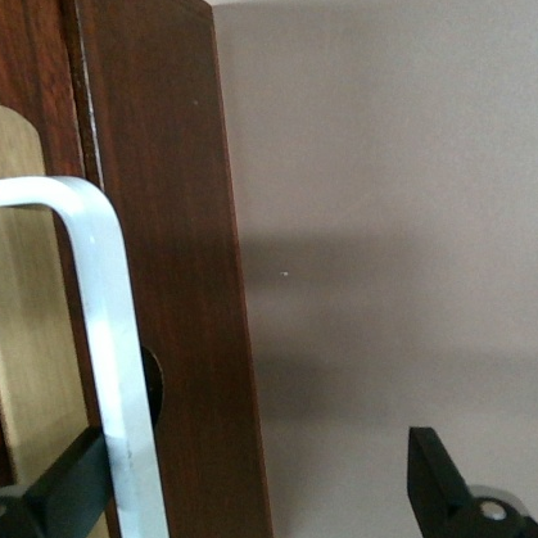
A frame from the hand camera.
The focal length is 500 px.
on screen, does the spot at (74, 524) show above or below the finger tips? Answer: below
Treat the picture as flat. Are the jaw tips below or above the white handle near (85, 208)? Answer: below
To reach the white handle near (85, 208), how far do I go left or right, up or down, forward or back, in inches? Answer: left: 1.7 in; up: 3.1 in; back: 1.1 in
